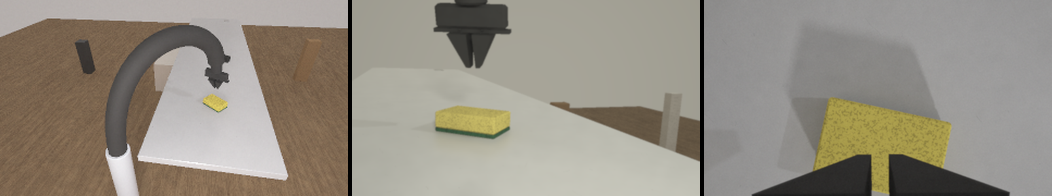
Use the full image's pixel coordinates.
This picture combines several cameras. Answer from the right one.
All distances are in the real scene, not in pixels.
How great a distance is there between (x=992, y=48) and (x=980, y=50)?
0.039 feet

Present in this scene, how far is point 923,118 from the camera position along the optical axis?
189mm

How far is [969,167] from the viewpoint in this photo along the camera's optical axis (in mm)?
218

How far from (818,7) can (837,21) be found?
23 millimetres

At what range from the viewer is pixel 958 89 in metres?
0.220

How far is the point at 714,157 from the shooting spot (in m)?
0.218

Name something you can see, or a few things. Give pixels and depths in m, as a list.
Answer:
- sponge (879, 138): 0.187 m

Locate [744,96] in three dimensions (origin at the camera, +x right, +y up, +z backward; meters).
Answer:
(-0.124, 0.001, -0.220)

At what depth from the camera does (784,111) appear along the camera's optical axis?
22.0cm

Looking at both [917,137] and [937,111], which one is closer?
[917,137]

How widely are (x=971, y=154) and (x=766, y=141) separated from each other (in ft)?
0.618

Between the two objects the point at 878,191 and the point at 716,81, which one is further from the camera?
the point at 716,81

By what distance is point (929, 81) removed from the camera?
0.221 meters

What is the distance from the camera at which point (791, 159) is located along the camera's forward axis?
21.8 cm

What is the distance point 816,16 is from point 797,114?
9.3cm

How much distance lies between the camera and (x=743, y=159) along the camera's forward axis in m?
0.218

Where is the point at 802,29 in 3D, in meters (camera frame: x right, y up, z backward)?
(-0.070, 0.064, -0.223)
